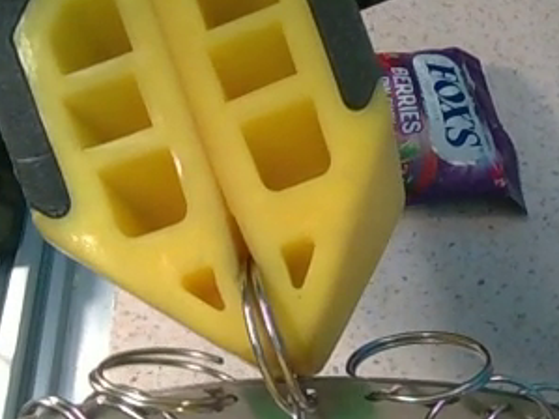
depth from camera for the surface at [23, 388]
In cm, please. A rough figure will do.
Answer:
35 cm
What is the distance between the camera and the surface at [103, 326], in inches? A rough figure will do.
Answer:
15 in
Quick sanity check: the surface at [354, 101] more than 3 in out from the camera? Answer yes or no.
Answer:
yes
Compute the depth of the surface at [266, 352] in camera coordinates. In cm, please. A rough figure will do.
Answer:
10 cm
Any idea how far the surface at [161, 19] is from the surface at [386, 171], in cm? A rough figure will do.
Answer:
4 cm
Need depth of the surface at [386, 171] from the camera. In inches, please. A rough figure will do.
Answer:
4 in
